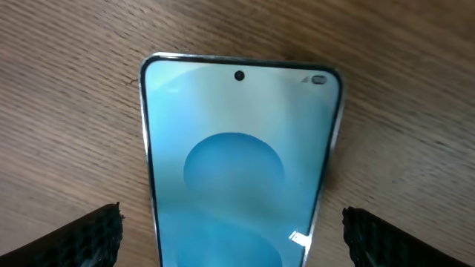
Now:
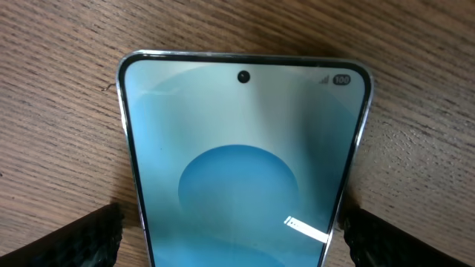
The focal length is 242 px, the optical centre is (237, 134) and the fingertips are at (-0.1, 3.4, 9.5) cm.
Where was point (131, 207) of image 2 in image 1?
[143, 187]
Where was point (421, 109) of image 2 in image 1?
[392, 109]
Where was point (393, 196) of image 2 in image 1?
[373, 188]
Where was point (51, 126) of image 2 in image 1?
[83, 114]
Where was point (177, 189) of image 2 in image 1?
[182, 167]
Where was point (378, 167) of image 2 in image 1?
[357, 160]
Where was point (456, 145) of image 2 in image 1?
[425, 142]
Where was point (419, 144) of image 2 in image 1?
[393, 140]
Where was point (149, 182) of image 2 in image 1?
[159, 161]
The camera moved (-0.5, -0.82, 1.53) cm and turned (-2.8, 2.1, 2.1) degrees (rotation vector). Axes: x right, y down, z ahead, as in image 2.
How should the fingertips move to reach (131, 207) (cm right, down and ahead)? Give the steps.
Match in image 1: (143, 187)
Lens distortion: small
Corrected for the turn = (143, 187) rotated by (2.8, -2.1, -2.1) degrees = (135, 179)
Parallax in y = 179 - 207 = -28 px
Pixels from centre = 179 - 134 = 45 px
Depth = (focal length · move down - pixels from centre · move ahead) / parallax = (242 · (-0.82) - 45 · 1.53) / (-28) = (-198.44 - 68.85) / (-28) = -267.29 / (-28) = 9.5 cm
Right of the camera = (x - centre x) · depth / focal length = (131 - 237) · 9.5 / 242 = -4.2 cm
Down from the camera = (y - centre y) · depth / focal length = (207 - 134) · 9.5 / 242 = 2.9 cm
From the fingertips = (right, down, depth) - fingertips = (-4.2, 2.9, 9.5) - (-0.1, 3.4, 9.5) = (-4.1, -0.5, 0.0) cm
Between the fingers? maybe
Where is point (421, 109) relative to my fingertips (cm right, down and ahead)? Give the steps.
Match in image 1: (392, 109)
Lens distortion: small
Corrected for the turn = (392, 109) rotated by (2.8, -2.1, -2.1) degrees = (380, 92)
Parallax in x = 380 - 421 = -41 px
Pixels from centre = 380 - 237 = 143 px
Depth = (focal length · move right - pixels from centre · move ahead) / parallax = (242 · (-0.5) - 143 · 1.53) / (-41) = (-121 - 218.79) / (-41) = -339.79 / (-41) = 8.3 cm
Right of the camera = (x - centre x) · depth / focal length = (421 - 237) · 8.3 / 242 = 6.3 cm
Down from the camera = (y - centre y) · depth / focal length = (109 - 134) · 8.3 / 242 = -0.9 cm
From the fingertips = (right, down, depth) - fingertips = (6.3, -0.9, 8.3) - (-0.1, 3.4, 9.5) = (6.4, -4.3, -1.2) cm
Between the fingers? no
